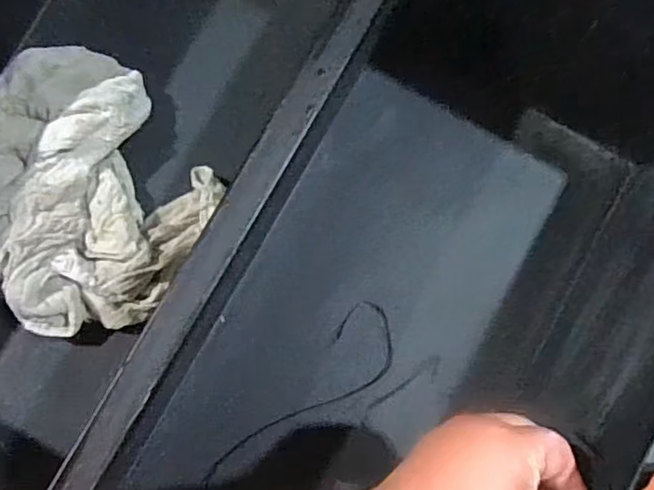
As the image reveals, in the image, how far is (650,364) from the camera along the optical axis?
358mm

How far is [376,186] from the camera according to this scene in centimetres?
49.4

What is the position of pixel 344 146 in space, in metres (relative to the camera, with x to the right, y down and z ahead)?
(0.012, -0.079, 0.492)

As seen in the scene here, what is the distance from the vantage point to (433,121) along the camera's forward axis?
507 millimetres

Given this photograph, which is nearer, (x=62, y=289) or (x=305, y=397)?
(x=62, y=289)

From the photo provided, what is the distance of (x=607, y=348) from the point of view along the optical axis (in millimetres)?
402

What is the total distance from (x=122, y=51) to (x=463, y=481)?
465 mm

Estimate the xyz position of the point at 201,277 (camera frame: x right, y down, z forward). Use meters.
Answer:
(-0.067, 0.017, 0.300)

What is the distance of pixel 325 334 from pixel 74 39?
0.339 m

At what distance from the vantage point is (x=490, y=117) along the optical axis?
1.650ft

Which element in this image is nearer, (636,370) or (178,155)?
(636,370)

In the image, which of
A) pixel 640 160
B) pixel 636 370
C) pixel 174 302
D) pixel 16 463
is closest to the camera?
pixel 174 302

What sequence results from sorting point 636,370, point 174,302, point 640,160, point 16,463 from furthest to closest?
point 640,160
point 16,463
point 636,370
point 174,302

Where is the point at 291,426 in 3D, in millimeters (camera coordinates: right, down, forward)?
(-29, 143, 445)

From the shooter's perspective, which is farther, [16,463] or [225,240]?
[16,463]

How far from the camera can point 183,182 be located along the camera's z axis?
1.523ft

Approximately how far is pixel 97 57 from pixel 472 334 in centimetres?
37.0

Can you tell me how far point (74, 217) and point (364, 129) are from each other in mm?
243

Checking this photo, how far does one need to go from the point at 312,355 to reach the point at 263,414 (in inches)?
2.38

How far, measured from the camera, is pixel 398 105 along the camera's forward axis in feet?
1.660

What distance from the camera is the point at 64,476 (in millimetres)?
270

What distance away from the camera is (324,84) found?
333mm

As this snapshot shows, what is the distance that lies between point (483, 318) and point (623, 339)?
108 millimetres
